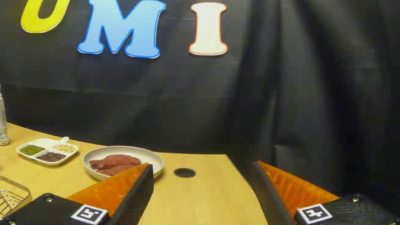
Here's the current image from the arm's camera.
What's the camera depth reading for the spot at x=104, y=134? 70.4 cm
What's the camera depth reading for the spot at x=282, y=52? 75.7 cm
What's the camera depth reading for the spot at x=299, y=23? 70.5 cm
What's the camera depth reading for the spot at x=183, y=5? 74.5 cm
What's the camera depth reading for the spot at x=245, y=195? 37.6 cm
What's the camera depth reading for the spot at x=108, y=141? 70.9 cm
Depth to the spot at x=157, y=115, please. 74.9 cm
